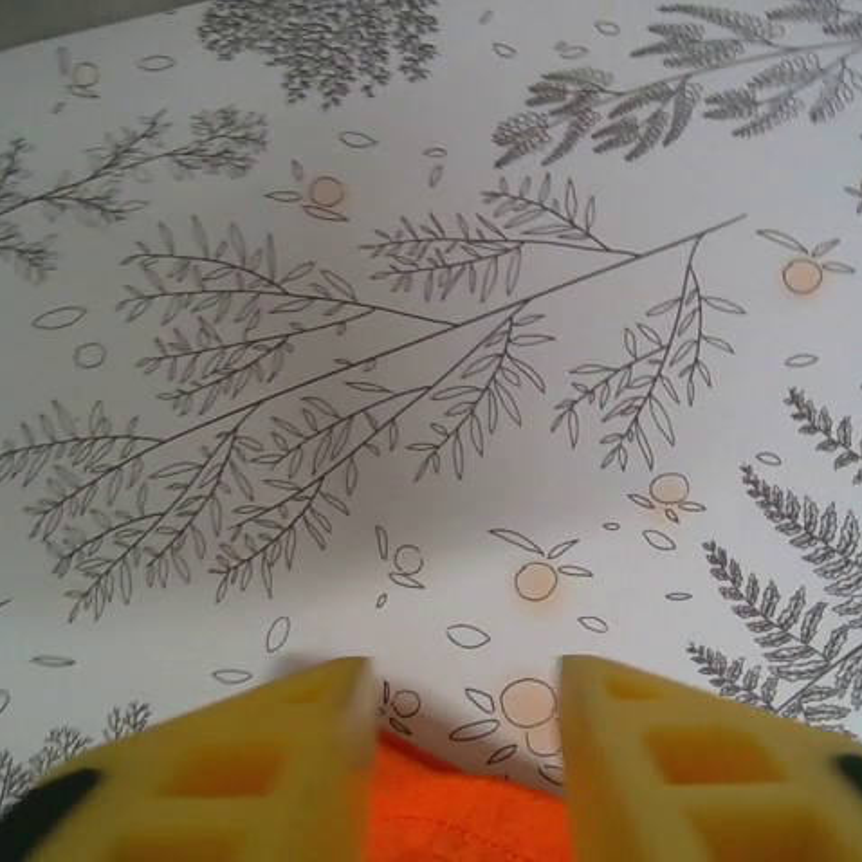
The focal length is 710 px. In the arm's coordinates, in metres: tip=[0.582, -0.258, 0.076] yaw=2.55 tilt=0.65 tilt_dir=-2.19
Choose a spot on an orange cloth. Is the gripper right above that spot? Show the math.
Orange cloth: at (437, 812)
Spot straight below the gripper: (461, 647)
Offset right in the picture ≈ -0.005 m
Offset up in the picture ≈ -0.030 m
Picture right, in the arm's axes = (cos(yaw), sin(yaw)) = (cos(2.55), sin(2.55)) = (-0.830, 0.558)
Picture up, in the arm's axes = (-sin(yaw), cos(yaw)) = (-0.558, -0.830)
Move = offset right × picture right + offset up × picture up = -0.005 × (-0.830, 0.558) + (-0.030) × (-0.558, -0.830) = (0.021, 0.022) m
New position = tip + move = (0.582, -0.258) + (0.021, 0.022) = (0.603, -0.236) m
Distance to move = √(0.021² + 0.022²) = 0.030 m
Lined up (within 0.02 m)? 0.030 ≥ 0.02, so no
